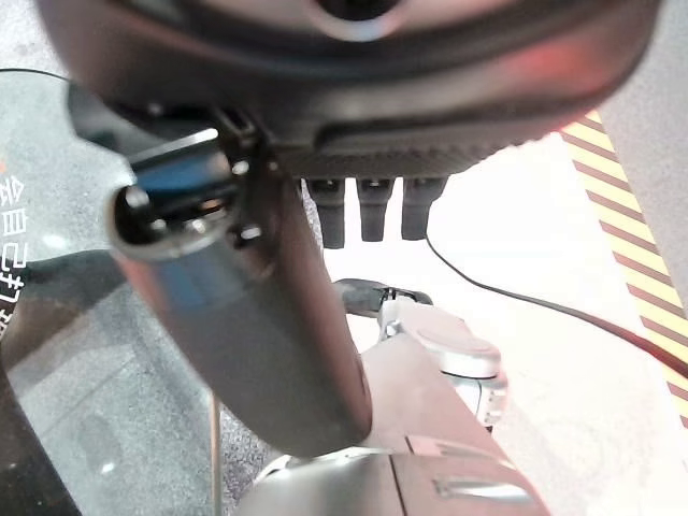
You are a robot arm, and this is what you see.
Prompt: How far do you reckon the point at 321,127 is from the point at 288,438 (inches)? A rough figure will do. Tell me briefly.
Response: They're about 4 in apart.

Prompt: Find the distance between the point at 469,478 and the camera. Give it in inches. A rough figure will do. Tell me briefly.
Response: Roughly 5 in.

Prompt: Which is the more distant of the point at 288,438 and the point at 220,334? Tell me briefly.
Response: The point at 288,438.

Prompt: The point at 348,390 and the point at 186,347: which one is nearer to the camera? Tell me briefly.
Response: The point at 186,347 is in front.

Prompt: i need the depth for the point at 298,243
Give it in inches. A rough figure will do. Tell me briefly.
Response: I'd say 3 in.

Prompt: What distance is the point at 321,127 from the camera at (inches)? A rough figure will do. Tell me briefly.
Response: I'd estimate 2 in.

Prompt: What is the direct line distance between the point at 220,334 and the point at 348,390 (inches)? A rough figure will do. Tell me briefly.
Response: 2 in

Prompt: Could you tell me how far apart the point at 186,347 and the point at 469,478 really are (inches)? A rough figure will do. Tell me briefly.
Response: Around 5 in.

